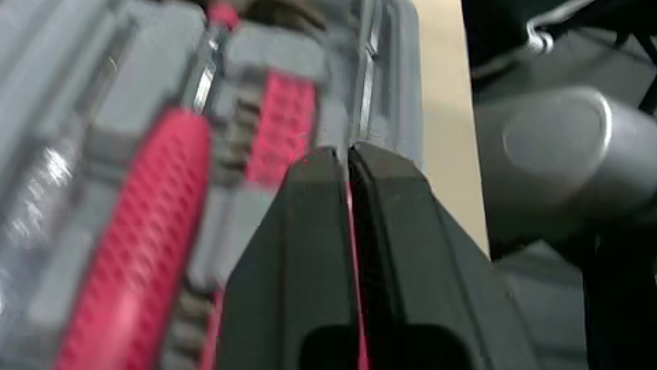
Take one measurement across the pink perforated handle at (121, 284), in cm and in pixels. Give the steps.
True size ≈ 2.1 cm
Opposite edges: (91, 272), (172, 305)
Size in pixels = √((172 - 91)² + (305 - 272)²) = 87 px
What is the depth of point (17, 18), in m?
0.167
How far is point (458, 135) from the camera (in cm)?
19.1
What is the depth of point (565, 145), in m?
0.303
